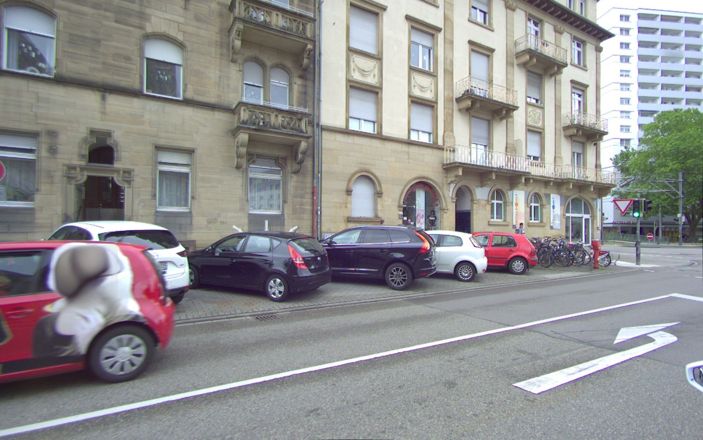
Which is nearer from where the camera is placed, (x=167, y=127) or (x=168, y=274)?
(x=168, y=274)

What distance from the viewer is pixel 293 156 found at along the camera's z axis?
1432cm

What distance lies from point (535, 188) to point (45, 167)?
946 inches

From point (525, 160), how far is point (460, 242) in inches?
510

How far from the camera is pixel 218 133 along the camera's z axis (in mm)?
13167

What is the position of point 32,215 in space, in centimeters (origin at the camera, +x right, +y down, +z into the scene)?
(-939, -20, 1052)

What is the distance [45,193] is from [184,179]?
12.9 ft

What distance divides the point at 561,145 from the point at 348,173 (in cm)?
1712

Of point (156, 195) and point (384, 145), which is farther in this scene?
point (384, 145)

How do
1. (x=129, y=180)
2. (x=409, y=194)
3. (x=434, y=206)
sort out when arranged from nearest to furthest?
1. (x=129, y=180)
2. (x=434, y=206)
3. (x=409, y=194)

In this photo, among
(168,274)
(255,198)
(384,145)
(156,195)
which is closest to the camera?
(168,274)

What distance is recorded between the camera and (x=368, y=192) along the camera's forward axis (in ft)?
54.9

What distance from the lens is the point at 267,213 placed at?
1413cm

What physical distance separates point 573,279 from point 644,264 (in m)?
6.68

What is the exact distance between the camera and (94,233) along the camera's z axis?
6.38m

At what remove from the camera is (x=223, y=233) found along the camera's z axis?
1323 cm

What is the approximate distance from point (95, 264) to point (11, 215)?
9.33 metres

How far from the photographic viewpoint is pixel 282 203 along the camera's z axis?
14372mm

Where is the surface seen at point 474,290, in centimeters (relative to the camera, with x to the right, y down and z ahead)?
(323, 174, 968)

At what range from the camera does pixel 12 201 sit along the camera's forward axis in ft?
34.5

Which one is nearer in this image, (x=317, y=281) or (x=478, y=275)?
(x=317, y=281)

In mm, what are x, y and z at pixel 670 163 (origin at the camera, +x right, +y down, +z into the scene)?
(47290, -8469, 53960)

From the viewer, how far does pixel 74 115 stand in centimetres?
1103
